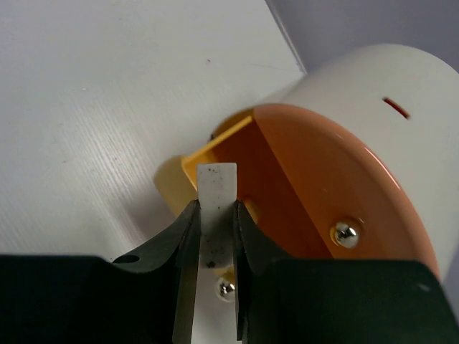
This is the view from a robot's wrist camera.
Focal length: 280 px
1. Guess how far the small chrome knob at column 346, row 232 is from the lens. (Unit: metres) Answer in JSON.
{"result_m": 0.199}
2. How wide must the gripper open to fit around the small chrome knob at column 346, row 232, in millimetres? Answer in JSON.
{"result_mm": 17}
